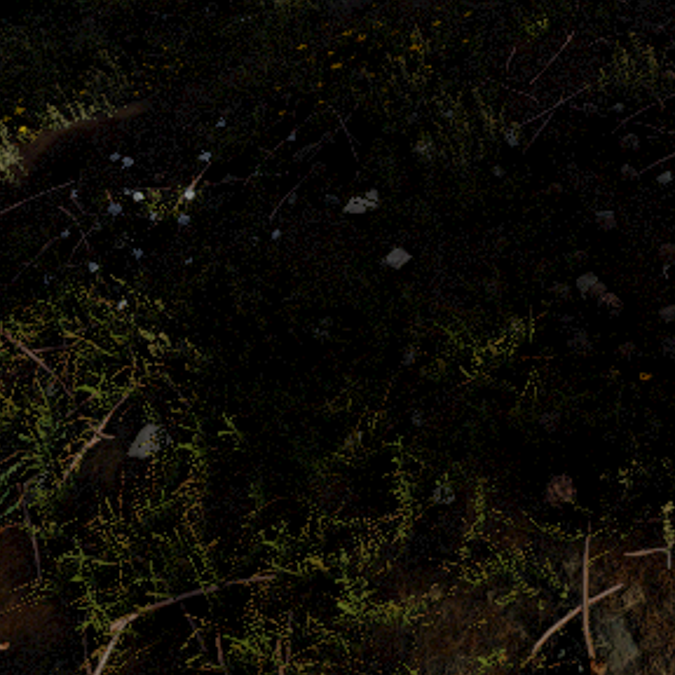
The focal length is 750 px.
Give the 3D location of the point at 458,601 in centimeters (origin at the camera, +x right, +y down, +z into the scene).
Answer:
(27, 55, 172)

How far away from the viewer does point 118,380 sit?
8.90 ft

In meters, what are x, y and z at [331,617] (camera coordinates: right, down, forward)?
(0.00, 0.61, 1.84)

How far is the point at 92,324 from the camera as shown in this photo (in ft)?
9.44

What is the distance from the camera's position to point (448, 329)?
222 centimetres

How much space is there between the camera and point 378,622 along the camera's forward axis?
176 centimetres

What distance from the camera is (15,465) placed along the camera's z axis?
2547 mm

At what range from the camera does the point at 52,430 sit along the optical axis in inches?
102

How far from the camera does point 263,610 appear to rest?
1.94 meters

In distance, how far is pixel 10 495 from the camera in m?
2.59

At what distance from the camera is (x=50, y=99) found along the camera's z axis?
4.15 meters

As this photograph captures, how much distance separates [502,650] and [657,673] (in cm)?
29

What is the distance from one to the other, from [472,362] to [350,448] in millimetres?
388

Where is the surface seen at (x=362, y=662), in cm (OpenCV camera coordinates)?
(6, 62, 163)

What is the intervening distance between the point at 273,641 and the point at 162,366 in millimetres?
978
